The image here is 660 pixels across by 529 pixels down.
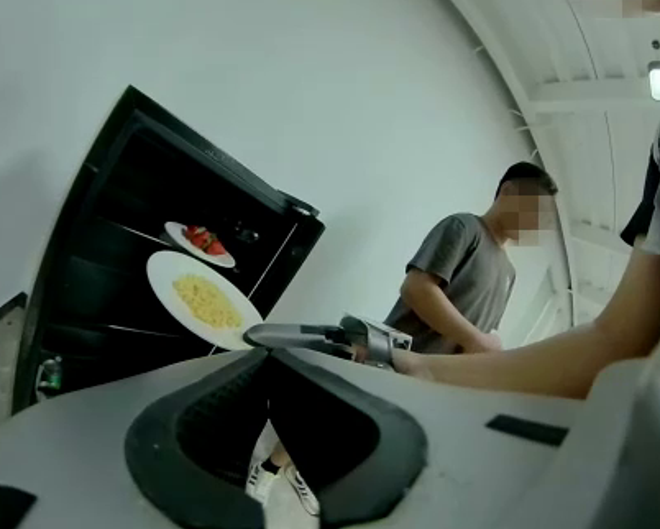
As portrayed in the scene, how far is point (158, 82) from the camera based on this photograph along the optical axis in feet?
2.11

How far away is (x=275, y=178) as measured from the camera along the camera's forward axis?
3.344 ft

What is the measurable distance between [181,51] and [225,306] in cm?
104.3

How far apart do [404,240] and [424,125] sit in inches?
26.45

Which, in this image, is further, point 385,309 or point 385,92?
point 385,309

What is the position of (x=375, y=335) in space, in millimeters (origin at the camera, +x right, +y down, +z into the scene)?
(46, 72, 256)

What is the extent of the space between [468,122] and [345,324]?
179.0 centimetres

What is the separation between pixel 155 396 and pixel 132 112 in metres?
0.30

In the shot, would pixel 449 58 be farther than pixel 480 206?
No

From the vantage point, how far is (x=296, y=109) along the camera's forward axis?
95.2 centimetres

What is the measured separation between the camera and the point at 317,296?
1348 mm

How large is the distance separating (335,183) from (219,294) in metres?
1.00

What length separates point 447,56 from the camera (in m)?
1.23

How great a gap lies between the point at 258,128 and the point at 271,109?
10.7 centimetres

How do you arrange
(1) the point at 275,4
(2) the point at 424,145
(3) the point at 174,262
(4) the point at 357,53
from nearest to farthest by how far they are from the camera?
(3) the point at 174,262, (1) the point at 275,4, (4) the point at 357,53, (2) the point at 424,145

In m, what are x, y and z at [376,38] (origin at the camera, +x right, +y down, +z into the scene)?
(0.312, -1.137, 0.996)

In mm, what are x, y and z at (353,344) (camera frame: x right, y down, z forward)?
(26, 83, 265)

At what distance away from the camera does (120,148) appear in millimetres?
203

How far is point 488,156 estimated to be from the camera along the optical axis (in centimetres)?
165.5

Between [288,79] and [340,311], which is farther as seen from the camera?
[340,311]

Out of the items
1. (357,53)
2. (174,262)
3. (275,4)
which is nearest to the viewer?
(174,262)

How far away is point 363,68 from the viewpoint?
102.2cm

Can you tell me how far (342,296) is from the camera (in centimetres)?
142.1
